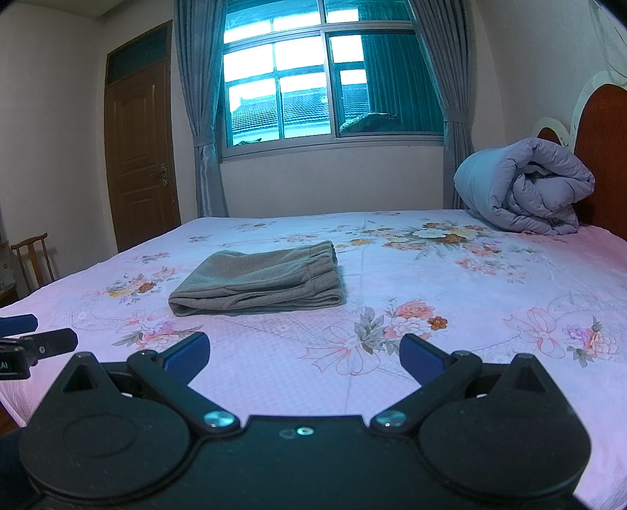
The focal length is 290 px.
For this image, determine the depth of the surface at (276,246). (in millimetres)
883 millimetres
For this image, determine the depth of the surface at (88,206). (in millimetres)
2022 millimetres
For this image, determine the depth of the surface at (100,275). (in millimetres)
754 millimetres
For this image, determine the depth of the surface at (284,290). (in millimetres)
487 millimetres
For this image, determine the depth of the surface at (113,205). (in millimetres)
2214 millimetres
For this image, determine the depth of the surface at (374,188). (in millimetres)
1843 millimetres
